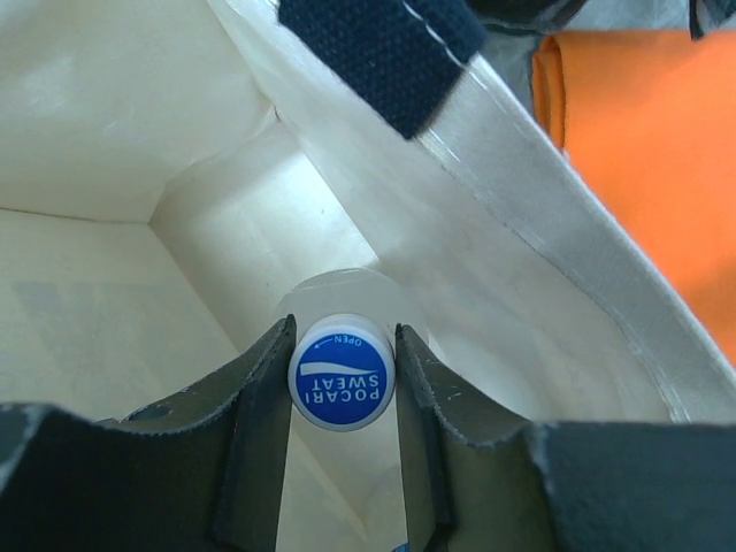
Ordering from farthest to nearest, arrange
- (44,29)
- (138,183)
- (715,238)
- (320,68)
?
(715,238) > (138,183) > (44,29) > (320,68)

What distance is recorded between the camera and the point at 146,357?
226 mm

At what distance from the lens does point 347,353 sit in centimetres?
12.5

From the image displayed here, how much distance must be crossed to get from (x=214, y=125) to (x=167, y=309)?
0.371ft

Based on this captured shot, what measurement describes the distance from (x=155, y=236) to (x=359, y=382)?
248 mm

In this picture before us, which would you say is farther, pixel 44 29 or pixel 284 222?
pixel 284 222

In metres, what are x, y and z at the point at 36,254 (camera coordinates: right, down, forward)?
(-0.145, -0.011, 0.195)

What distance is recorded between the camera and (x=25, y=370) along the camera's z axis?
0.155 metres

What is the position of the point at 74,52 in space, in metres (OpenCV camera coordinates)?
(-0.095, -0.074, 0.145)

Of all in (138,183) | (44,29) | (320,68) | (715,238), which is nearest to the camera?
(320,68)

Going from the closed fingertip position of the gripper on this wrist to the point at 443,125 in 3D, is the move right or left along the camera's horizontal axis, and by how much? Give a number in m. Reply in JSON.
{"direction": "right", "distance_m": 0.020}

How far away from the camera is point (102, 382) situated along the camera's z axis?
0.186m

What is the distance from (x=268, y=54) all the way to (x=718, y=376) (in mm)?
140

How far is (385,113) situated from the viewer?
86 mm

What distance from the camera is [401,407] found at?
0.389 feet

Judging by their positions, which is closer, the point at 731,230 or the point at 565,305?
the point at 565,305

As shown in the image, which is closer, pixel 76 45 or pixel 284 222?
pixel 76 45

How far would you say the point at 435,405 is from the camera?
3.23 inches

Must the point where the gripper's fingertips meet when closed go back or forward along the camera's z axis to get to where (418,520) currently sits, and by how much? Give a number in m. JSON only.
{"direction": "back", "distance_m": 0.061}

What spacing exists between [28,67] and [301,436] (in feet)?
0.861

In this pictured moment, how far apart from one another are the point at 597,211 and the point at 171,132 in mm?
220

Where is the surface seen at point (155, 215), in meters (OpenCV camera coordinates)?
(-0.149, -0.045, 0.316)

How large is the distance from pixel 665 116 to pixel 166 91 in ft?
0.992

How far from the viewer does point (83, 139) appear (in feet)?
0.616

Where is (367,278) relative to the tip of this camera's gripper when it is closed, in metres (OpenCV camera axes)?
(0.007, -0.018, 0.173)

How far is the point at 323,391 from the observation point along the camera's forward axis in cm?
12.6

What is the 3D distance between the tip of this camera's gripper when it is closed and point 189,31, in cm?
12.9
